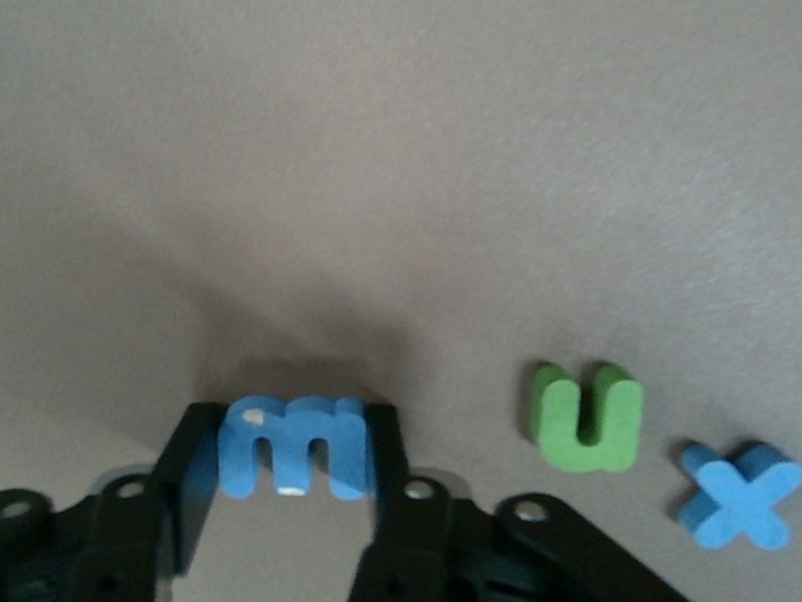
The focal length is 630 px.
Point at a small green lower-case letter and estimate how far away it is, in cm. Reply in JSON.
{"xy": [605, 444], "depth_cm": 14.7}
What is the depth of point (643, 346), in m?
0.148
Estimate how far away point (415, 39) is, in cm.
13.6
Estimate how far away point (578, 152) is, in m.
0.139
